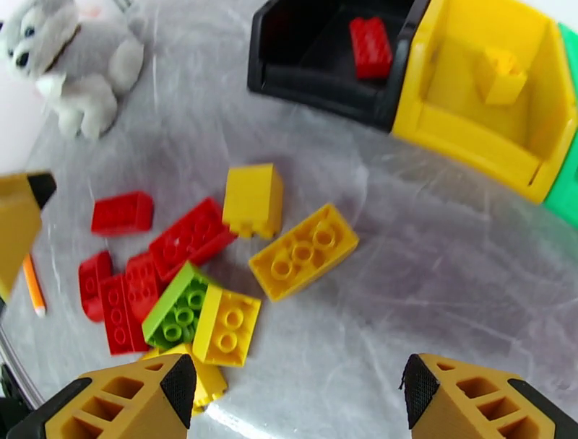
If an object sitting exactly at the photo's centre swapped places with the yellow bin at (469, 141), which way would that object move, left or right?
right
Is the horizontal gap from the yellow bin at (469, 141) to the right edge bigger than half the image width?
no
